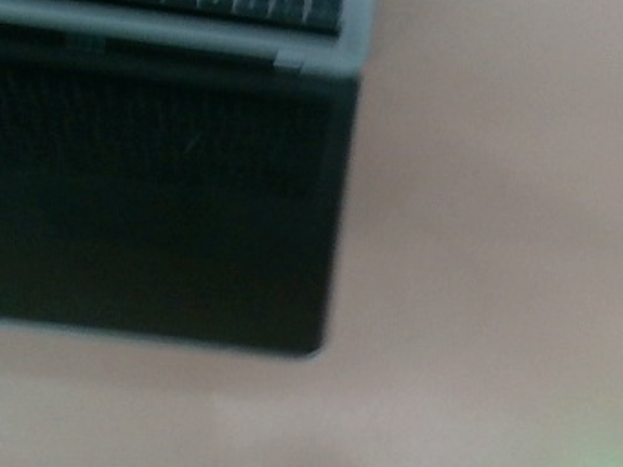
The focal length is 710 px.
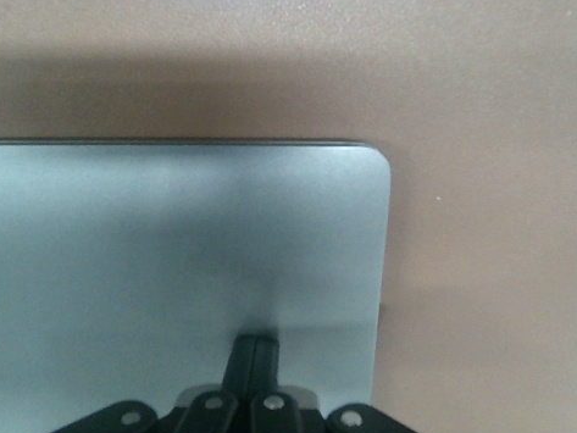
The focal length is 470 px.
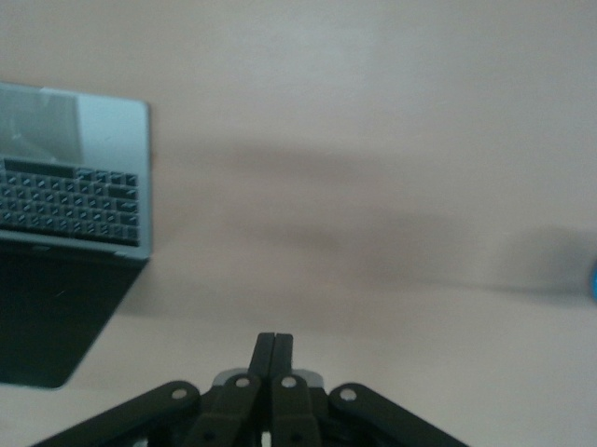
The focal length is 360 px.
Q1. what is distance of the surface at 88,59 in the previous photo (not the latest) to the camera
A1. 13.6 cm

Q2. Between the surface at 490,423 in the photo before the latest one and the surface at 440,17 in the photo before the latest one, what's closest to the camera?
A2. the surface at 440,17 in the photo before the latest one

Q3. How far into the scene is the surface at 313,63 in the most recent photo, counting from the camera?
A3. 42.2 cm

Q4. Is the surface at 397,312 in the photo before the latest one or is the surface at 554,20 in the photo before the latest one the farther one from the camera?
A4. the surface at 397,312 in the photo before the latest one

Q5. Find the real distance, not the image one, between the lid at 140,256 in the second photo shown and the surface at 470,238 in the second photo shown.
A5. 11.2 cm

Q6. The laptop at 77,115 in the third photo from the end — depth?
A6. 36.2 cm

